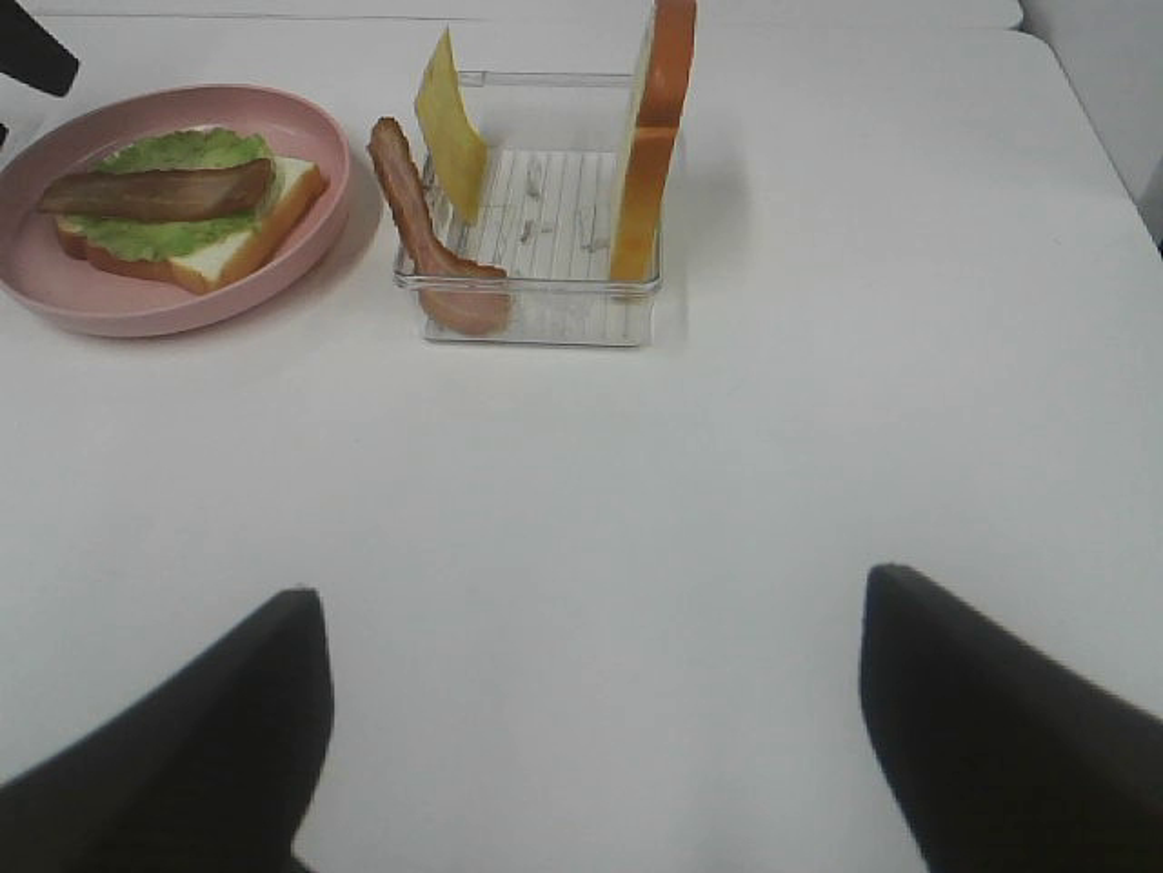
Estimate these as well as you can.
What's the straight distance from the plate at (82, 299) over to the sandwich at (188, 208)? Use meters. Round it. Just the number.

0.07

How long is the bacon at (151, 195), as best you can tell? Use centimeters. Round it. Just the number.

13

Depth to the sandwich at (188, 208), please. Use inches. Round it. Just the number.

20

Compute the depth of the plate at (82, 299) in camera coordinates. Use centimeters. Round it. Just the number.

50

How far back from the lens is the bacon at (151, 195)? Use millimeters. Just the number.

514

